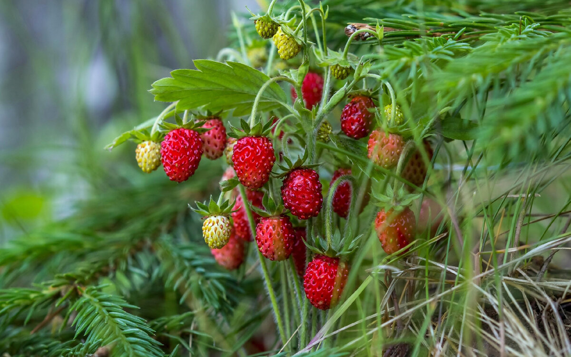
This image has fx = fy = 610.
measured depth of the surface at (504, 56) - 13.8 cm.
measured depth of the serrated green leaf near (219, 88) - 16.9 cm.
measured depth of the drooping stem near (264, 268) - 18.0 cm.
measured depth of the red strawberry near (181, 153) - 16.8 cm.
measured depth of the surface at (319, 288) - 15.9 cm.
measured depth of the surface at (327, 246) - 16.2 cm.
